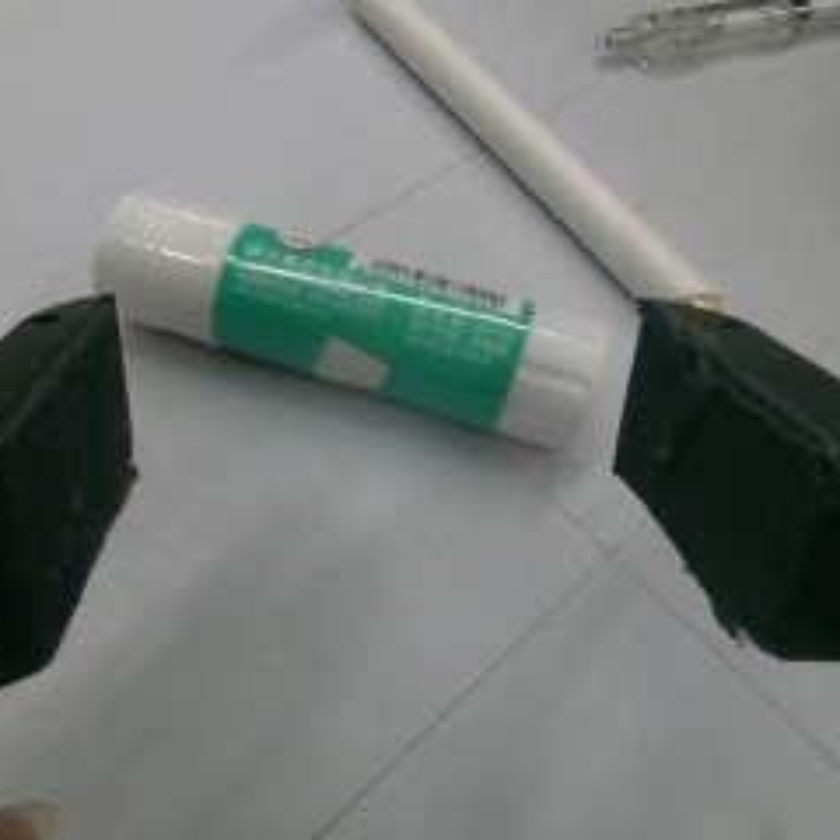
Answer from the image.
<question>The green-and-white glue stick, length end to end?</question>
<answer>9.5 cm</answer>
<question>Before I pick it up, is the green-and-white glue stick wider than 1 cm?</question>
<answer>yes</answer>
<question>Camera distance of the green-and-white glue stick?</question>
<answer>13.7 cm</answer>
